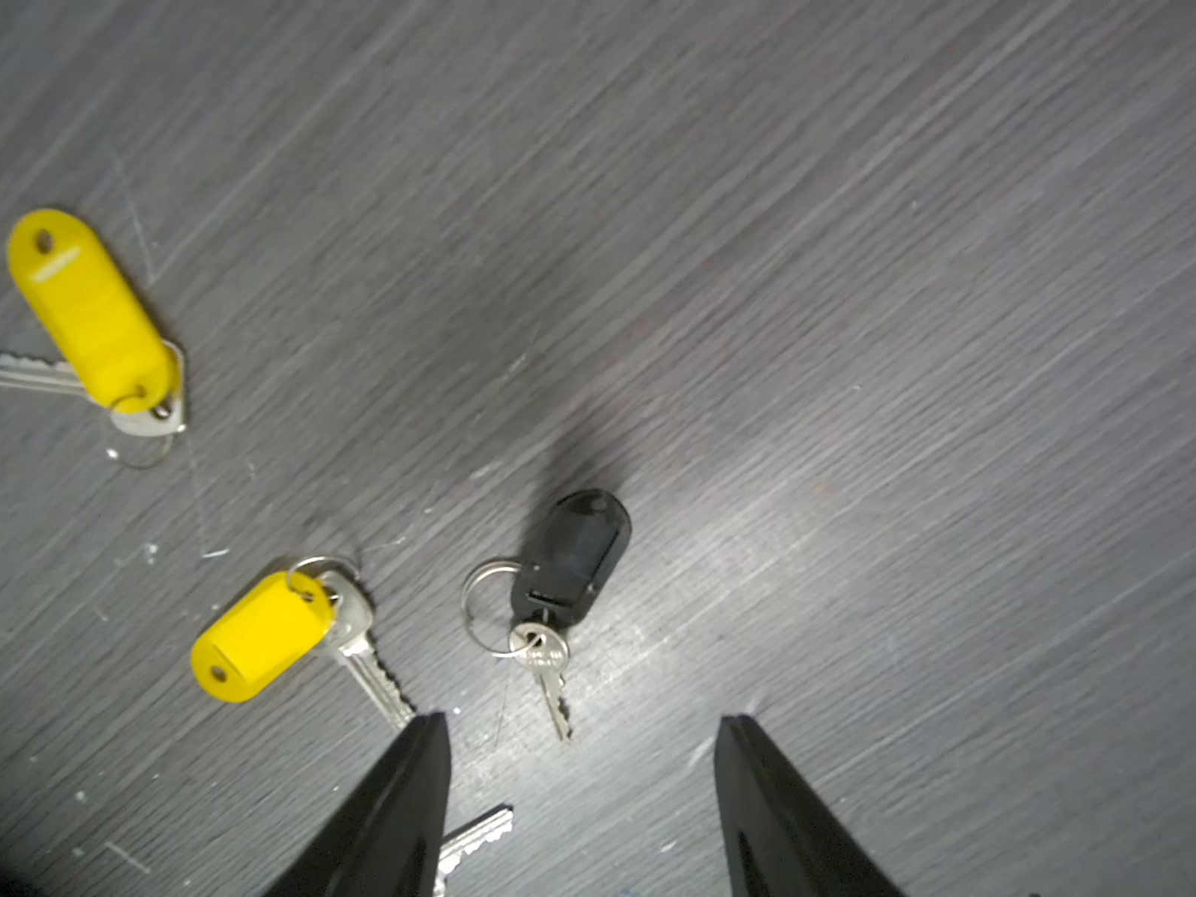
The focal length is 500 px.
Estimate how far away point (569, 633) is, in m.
0.15
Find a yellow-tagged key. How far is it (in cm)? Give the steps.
Pixel: (271, 627)
Edge pixels: (234, 606), (289, 666)
Size in pixels = √((289 - 234)² + (666 - 606)²) = 81 px
Actual size ≈ 2.2 cm
Depth = focal length × actual size / size in pixels = 500 × 2.2 / 81 = 13.6 cm
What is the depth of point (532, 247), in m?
0.12
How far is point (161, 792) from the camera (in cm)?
16.1
